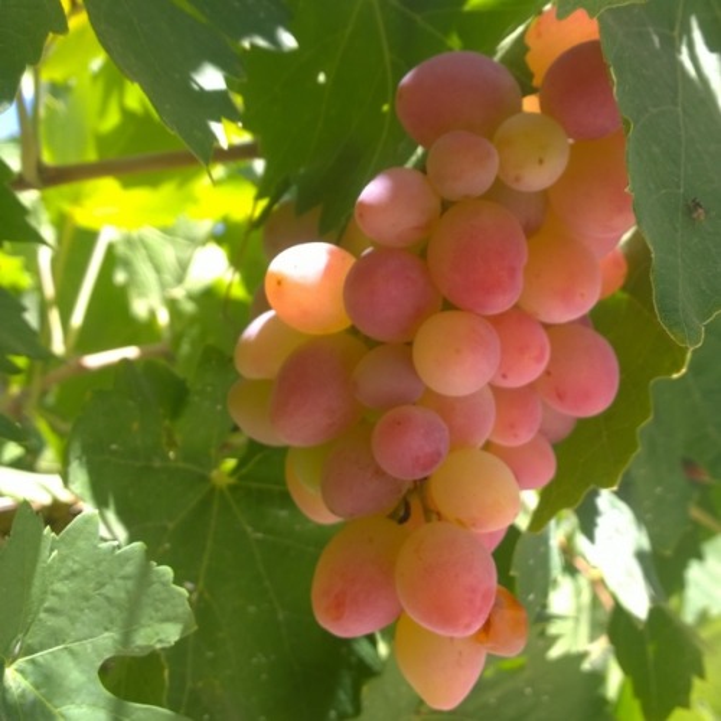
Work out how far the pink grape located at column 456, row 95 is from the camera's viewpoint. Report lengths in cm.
Around 45.6 cm

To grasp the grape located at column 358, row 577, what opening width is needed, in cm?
Around 1.9 cm

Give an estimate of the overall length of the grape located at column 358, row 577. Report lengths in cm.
Around 2.9 cm

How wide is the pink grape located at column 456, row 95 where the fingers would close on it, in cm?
Around 1.9 cm

